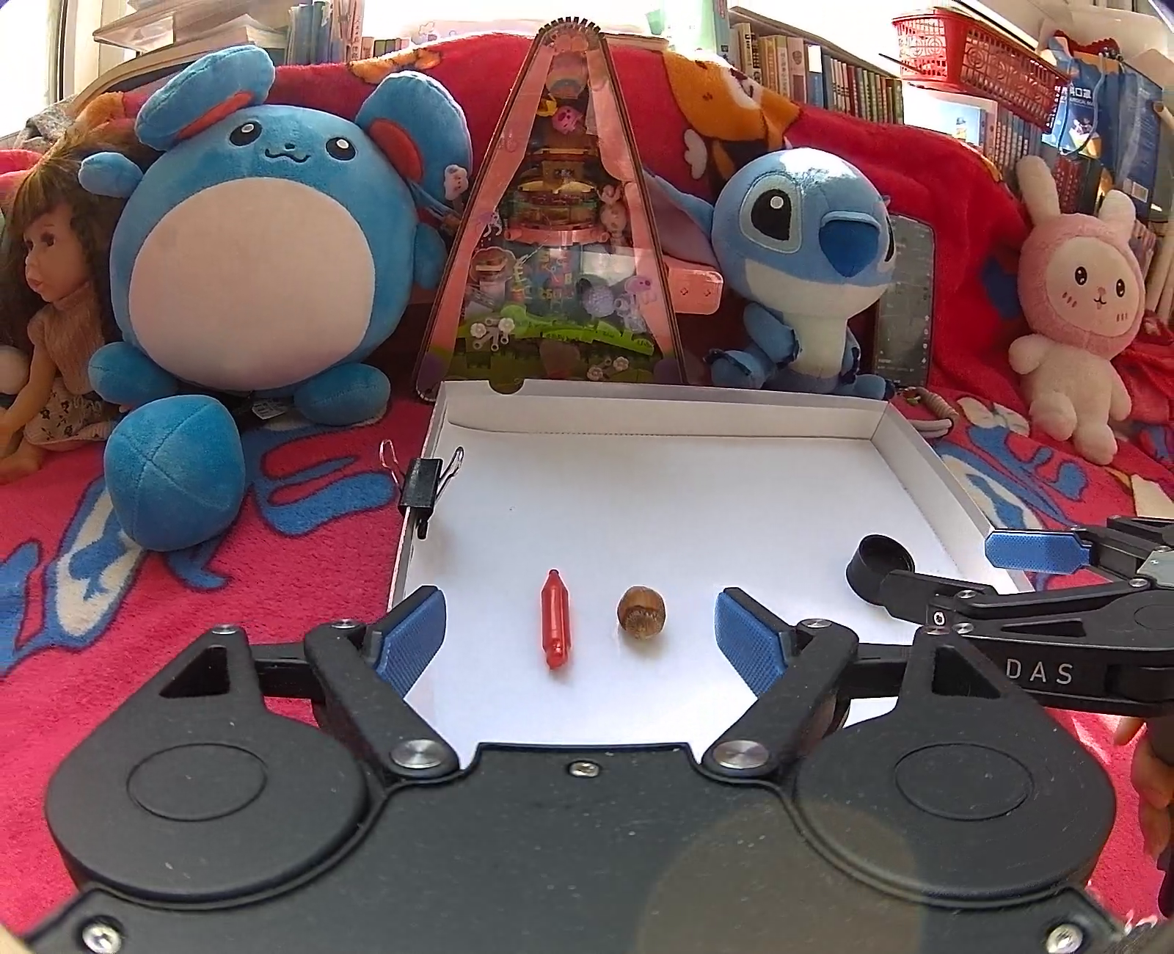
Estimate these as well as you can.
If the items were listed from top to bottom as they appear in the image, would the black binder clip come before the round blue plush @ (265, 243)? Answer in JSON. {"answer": "no"}
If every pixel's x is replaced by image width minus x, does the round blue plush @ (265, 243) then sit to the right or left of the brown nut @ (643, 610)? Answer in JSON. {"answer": "right"}
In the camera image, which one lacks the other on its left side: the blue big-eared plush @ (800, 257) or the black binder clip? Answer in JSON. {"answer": "the black binder clip"}
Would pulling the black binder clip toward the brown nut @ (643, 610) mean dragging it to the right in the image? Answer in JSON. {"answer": "yes"}
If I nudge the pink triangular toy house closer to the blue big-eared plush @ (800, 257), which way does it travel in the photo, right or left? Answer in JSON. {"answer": "right"}
